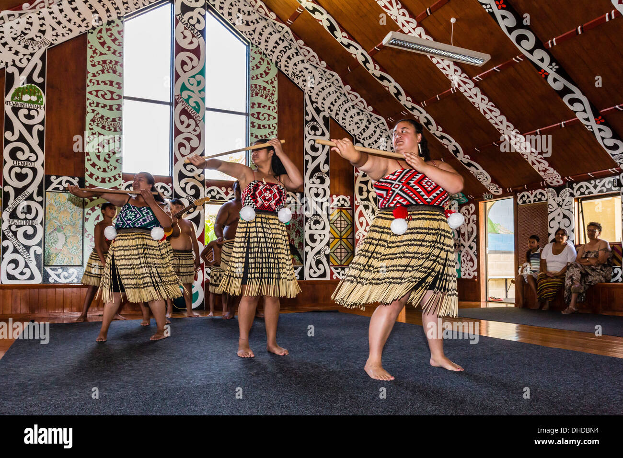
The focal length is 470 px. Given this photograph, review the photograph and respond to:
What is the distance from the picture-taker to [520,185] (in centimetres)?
732

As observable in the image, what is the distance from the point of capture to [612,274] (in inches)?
244

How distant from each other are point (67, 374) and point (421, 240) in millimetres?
1827

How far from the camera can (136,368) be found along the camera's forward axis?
2.40m

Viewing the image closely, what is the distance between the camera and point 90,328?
13.6 ft

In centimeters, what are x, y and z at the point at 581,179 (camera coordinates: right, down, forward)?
(376, -69, 649)

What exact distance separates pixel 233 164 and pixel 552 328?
134 inches

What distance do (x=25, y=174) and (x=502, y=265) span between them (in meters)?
9.35

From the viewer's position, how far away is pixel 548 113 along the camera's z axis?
5.82m

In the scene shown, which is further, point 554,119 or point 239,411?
point 554,119

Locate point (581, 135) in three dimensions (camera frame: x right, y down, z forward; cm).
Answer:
(339, -117, 585)

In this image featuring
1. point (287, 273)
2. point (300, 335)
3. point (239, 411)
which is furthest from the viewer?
point (300, 335)

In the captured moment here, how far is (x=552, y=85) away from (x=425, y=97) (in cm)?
180

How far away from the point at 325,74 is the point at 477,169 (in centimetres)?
289

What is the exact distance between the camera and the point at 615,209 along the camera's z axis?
6668mm

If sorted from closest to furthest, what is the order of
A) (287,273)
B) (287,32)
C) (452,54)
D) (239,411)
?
1. (239,411)
2. (287,273)
3. (452,54)
4. (287,32)

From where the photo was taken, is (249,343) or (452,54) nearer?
(249,343)

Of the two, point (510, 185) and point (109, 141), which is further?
point (510, 185)

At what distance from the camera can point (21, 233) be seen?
5793 mm

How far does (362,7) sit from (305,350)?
4937mm

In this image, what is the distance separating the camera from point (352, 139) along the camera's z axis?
7.57m

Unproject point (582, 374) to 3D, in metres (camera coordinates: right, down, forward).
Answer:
(1.34, 0.72, 2.29)

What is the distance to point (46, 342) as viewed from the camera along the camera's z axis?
3.31m
